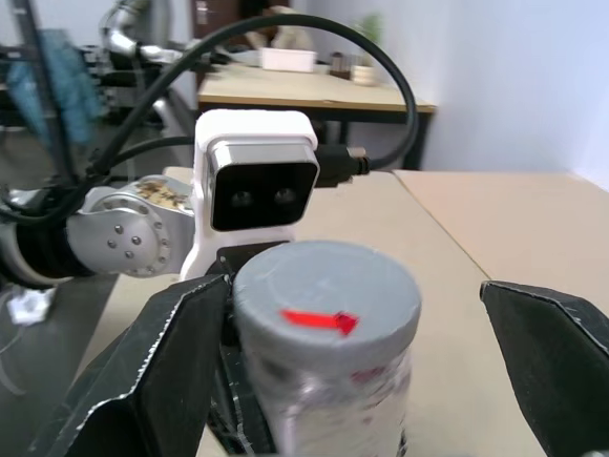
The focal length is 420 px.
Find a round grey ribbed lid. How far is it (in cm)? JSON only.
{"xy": [328, 277], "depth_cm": 11.2}
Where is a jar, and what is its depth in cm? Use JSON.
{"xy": [328, 311], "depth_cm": 10.0}
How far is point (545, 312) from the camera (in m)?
0.078
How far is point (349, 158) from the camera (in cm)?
18.7
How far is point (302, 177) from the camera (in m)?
0.161
